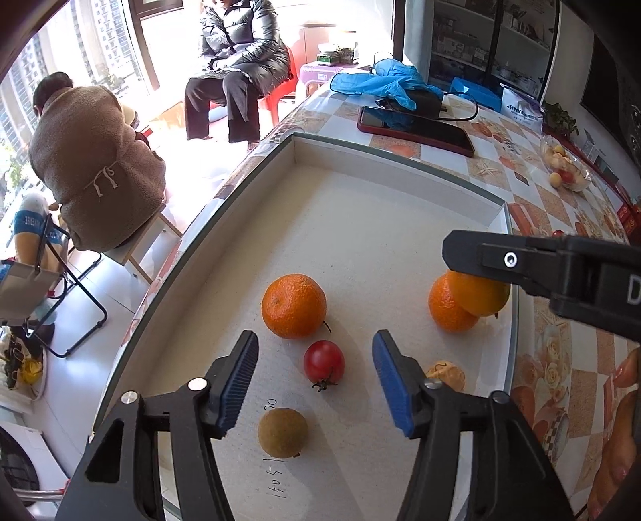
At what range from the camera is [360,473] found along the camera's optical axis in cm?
10.2

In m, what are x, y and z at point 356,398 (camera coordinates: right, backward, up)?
(0.023, -0.125, -0.070)

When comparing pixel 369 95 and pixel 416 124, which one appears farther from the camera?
pixel 369 95

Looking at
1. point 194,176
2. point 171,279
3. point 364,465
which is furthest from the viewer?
point 194,176

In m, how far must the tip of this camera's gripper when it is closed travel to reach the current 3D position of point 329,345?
0.010

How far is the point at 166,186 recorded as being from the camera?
109.8 centimetres

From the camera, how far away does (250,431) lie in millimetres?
115

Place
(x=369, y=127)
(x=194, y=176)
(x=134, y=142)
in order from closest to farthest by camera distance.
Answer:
(x=369, y=127)
(x=134, y=142)
(x=194, y=176)

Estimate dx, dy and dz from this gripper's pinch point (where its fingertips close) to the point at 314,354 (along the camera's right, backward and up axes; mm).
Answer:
(0, 8, -7)

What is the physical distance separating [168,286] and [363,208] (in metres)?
0.157

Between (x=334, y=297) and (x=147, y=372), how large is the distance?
0.136 m

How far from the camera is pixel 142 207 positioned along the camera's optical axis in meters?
0.589

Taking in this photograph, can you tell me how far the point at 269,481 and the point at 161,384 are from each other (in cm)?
9.1

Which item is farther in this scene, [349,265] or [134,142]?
[134,142]

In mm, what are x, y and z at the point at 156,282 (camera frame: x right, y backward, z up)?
(-128, -170, -7)

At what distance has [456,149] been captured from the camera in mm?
246

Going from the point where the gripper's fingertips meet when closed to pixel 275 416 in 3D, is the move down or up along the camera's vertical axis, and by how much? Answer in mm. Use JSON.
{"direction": "down", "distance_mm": 34}

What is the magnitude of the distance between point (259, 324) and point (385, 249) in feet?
0.338

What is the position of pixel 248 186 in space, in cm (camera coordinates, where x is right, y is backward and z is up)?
(-5.1, -17.6, 6.7)

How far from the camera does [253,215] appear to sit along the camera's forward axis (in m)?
0.194

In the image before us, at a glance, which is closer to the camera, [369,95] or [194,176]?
[369,95]

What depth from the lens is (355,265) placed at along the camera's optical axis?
0.555 ft

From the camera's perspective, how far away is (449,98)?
36.5 centimetres

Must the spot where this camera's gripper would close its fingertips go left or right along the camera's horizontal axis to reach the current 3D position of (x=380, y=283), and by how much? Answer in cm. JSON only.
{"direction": "right", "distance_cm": 4.4}

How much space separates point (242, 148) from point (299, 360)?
135.3cm

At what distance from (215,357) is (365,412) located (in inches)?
3.74

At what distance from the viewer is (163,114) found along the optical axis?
1.083 metres
